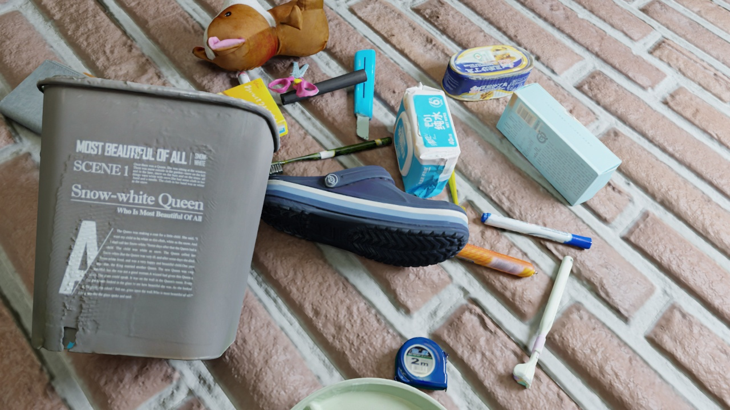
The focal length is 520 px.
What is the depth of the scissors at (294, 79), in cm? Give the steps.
Opposite edges: (268, 87), (317, 87)
Actual size parallel to the image plane ≈ 7.2 cm
Size in the image = 317 - 268 = 49 px
Depth = focal length × actual size / size in the image = 520 × 7.2 / 49 = 76.4 cm
